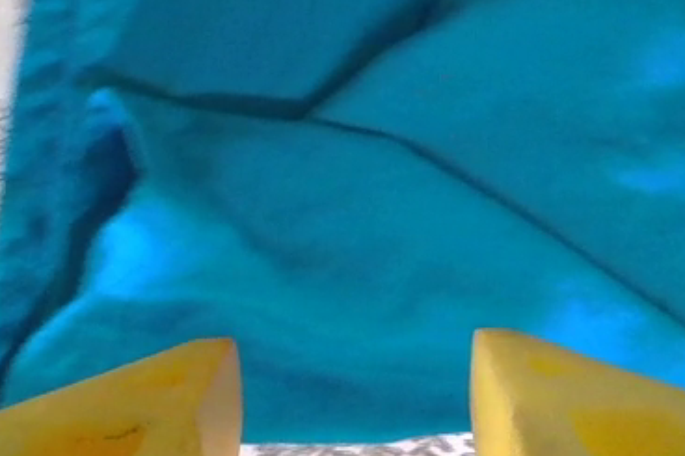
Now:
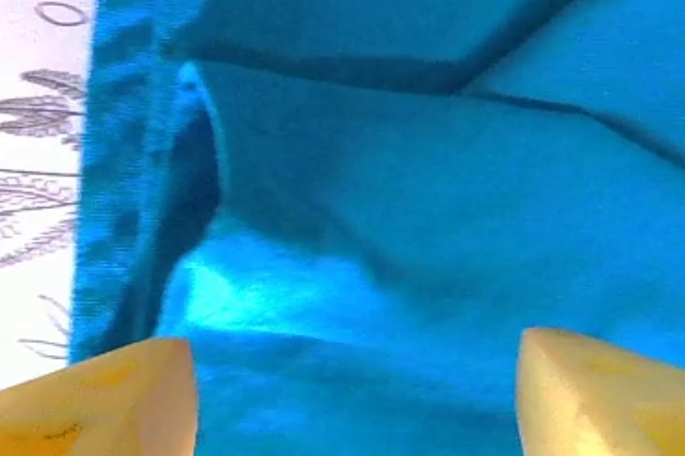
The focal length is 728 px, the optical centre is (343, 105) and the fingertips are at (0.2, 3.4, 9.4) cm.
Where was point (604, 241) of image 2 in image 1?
[410, 231]
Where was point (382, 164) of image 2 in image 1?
[249, 171]
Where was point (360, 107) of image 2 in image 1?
[232, 128]
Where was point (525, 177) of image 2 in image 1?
[353, 182]
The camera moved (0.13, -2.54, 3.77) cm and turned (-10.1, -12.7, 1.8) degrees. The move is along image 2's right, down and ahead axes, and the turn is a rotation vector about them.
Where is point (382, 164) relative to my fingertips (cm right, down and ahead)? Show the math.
In image 1: (249, 171)
Lens distortion: small
With the camera's turn undone = (249, 171) rotated by (10.1, 12.7, -1.8) degrees = (412, 42)
Disparity in y = 42 - 164 = -122 px
Pixels from centre = 42 - 105 = -63 px
Depth = (focal length * move down - pixels from centre * move ahead) / disparity = (728 * (-2.54) - (-63) * 3.77) / (-122) = (-1849.12 - (-237.51)) / (-122) = -1611.61 / (-122) = 13.2 cm
Right of the camera = (x - centre x) * depth / focal length = (382 - 343) * 13.2 / 728 = 0.7 cm
Down from the camera = (y - centre y) * depth / focal length = (164 - 105) * 13.2 / 728 = 1.1 cm
From the fingertips = (right, down, depth) - fingertips = (0.7, 1.1, 13.2) - (0.2, 3.4, 9.4) = (0.5, -2.3, 3.8) cm
Between the fingers? no
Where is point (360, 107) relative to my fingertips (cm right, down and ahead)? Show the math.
In image 1: (232, 128)
Lens distortion: small
With the camera's turn undone = (232, 128) rotated by (10.1, 12.7, -1.8) degrees = (393, 0)
Disparity in y = 0 - 107 = -107 px
Pixels from centre = 0 - 105 = -105 px
Depth = (focal length * move down - pixels from centre * move ahead) / disparity = (728 * (-2.54) - (-105) * 3.77) / (-107) = (-1849.12 - (-395.85)) / (-107) = -1453.27 / (-107) = 13.6 cm
Right of the camera = (x - centre x) * depth / focal length = (360 - 343) * 13.6 / 728 = 0.3 cm
Down from the camera = (y - centre y) * depth / focal length = (107 - 105) * 13.6 / 728 = 0.0 cm
From the fingertips = (right, down, depth) - fingertips = (0.3, 0.0, 13.6) - (0.2, 3.4, 9.4) = (0.1, -3.4, 4.2) cm
Between the fingers? no
